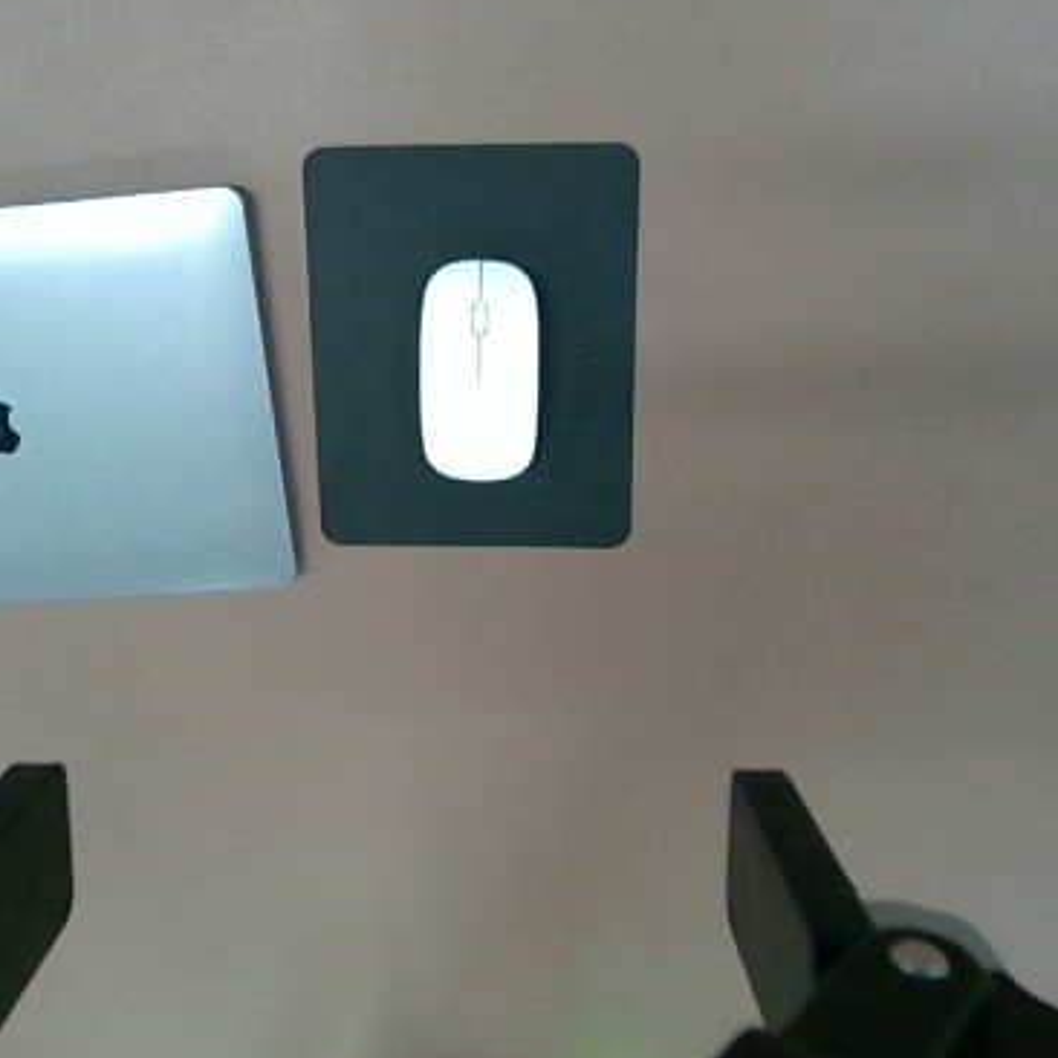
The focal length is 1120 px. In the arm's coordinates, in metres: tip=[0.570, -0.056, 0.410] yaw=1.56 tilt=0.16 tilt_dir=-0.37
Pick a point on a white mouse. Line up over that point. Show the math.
White mouse: pixel (481, 330)
Where the gripper would land: (491, 343)
Offset right in the image ≈ -0.004 m
Offset up in the image ≈ 0.007 m
Image right, in the arm's axes = (cos(yaw), sin(yaw)) = (cos(1.56), sin(1.56)) = (0.011, 1.000)
Image up, in the arm's axes = (-sin(yaw), cos(yaw)) = (-1.000, 0.011)
Move = offset right × image right + offset up × image up = -0.004 × (0.011, 1.000) + 0.007 × (-1.000, 0.011) = (-0.007, -0.004) m
Target = tip + move = (0.570, -0.056) + (-0.007, -0.004) = (0.563, -0.060) m
Distance to move = √((-0.007)² + (-0.004)²) = 0.008 m
Lined up to begin with (within 0.02 m)? 0.008 < 0.02, so yes
